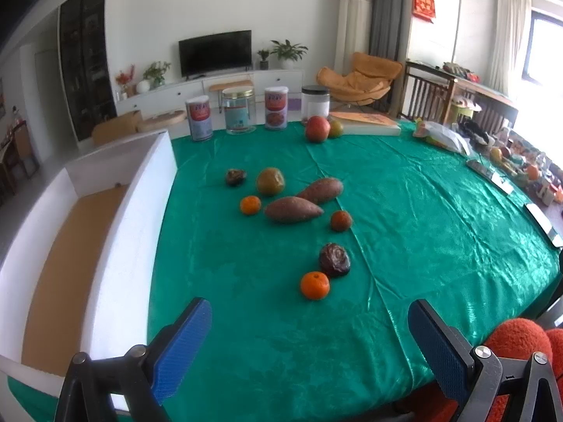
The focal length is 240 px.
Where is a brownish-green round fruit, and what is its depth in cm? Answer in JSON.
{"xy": [270, 181], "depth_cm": 38.1}
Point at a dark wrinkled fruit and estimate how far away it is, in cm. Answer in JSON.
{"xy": [334, 259], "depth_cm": 28.8}
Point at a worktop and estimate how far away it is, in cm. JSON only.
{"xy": [428, 216], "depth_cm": 39.3}
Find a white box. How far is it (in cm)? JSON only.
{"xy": [128, 223], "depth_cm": 22.9}
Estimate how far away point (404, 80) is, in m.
2.04
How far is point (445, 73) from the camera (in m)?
1.53
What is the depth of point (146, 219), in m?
0.28
